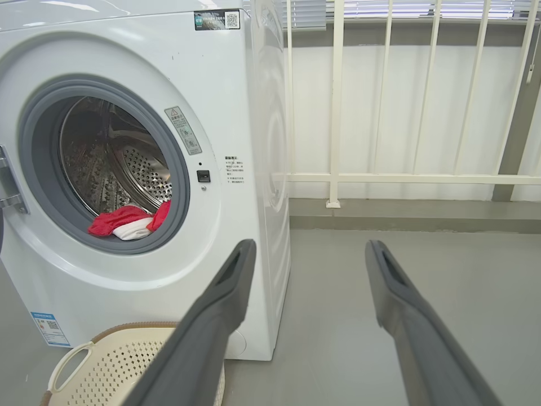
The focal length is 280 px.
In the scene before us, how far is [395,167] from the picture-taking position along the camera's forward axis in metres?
1.22

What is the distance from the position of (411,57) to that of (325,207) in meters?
0.73

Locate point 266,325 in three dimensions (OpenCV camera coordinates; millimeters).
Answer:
(-8, 255, 573)

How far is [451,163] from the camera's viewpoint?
46.38 inches

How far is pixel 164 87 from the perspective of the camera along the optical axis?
1.475 feet

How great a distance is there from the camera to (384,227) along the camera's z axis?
3.768 feet

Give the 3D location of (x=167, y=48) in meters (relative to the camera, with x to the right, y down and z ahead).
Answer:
(-0.150, -0.226, 0.413)

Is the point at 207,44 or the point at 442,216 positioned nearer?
the point at 207,44

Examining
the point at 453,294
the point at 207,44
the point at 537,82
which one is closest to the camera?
the point at 207,44

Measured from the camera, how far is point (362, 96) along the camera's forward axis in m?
1.14

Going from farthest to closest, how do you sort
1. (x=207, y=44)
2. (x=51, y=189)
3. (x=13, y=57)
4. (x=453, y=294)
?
(x=453, y=294) → (x=51, y=189) → (x=13, y=57) → (x=207, y=44)

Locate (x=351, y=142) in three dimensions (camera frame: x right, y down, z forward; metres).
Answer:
(0.367, -0.274, 1.216)

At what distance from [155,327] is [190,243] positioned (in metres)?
0.21

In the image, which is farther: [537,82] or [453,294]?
[537,82]

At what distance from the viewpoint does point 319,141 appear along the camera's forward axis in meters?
1.21

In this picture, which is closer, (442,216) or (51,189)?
(51,189)

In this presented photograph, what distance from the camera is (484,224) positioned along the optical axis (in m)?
1.06

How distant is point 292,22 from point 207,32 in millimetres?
875

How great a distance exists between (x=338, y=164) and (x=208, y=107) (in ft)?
2.76

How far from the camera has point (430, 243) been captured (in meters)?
1.02

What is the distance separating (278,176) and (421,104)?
85.5cm

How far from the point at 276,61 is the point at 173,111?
0.859 feet

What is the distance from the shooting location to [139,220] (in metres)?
0.63
